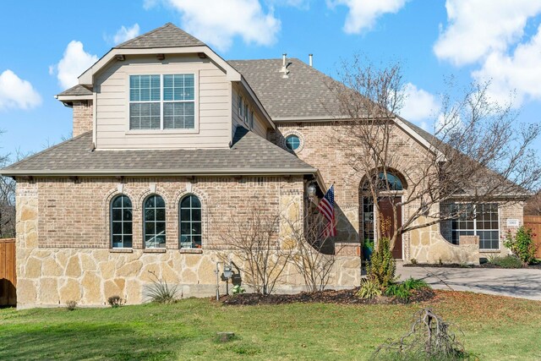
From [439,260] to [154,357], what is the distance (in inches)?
572

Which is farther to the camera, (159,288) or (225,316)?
(159,288)

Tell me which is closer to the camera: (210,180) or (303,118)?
(210,180)

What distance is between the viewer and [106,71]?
15.6 m

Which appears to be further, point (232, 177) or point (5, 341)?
point (232, 177)

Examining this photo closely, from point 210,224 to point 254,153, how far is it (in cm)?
234

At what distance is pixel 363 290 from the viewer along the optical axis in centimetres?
1312

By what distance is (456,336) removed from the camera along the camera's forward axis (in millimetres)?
9516

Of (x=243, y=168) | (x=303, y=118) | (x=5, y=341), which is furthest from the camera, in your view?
(x=303, y=118)

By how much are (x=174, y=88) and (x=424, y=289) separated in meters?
8.86

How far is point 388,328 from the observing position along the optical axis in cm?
1035

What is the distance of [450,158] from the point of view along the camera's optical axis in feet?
45.0

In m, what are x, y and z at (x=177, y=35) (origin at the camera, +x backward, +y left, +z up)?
(-15.98, 2.76, 4.33)

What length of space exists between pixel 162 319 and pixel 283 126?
40.7 ft

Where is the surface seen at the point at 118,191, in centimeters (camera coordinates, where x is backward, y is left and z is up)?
(-1488, 421, -31)

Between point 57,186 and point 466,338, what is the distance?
1126 cm

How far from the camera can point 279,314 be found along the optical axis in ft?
38.5

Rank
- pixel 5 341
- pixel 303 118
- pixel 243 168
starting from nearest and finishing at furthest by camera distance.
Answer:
pixel 5 341 → pixel 243 168 → pixel 303 118

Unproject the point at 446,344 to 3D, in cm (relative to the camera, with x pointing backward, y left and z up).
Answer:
(-759, -250, -232)

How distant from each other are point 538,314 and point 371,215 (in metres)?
10.7

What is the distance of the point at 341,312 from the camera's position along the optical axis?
11859 mm

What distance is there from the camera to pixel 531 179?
13445 mm

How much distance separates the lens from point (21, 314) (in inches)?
551
